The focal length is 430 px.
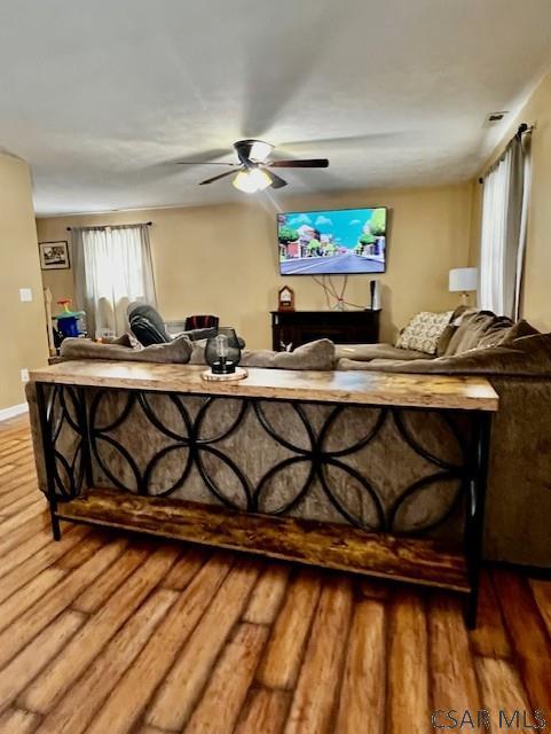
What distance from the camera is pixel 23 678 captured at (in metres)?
1.35

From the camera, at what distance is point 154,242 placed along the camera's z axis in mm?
6609

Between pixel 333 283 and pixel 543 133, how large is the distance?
11.4ft

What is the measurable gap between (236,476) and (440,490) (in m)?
0.90

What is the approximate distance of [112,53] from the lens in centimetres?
222

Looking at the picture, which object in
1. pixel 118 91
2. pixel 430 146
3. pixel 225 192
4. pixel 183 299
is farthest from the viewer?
pixel 183 299

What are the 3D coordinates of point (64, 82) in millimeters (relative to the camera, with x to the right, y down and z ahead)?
(-1221, -1649, 2514)

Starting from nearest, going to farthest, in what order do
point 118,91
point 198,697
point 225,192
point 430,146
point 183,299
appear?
1. point 198,697
2. point 118,91
3. point 430,146
4. point 225,192
5. point 183,299

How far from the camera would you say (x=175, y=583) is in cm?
178

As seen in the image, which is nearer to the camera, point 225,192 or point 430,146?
point 430,146

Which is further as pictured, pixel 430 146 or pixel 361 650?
pixel 430 146

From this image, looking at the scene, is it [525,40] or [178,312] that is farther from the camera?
[178,312]

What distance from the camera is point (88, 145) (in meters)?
3.61

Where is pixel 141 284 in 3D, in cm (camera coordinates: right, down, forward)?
(-207, -127, 671)

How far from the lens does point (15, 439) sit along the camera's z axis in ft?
11.6

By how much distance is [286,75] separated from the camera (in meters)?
2.50

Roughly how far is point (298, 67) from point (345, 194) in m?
3.50

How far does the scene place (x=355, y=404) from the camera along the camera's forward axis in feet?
5.09

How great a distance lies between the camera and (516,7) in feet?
6.32

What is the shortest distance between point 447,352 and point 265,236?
136 inches

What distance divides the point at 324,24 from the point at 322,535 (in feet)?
7.61

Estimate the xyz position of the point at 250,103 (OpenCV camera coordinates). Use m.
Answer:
(-0.17, -1.74, 2.87)

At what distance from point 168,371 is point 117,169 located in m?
3.28
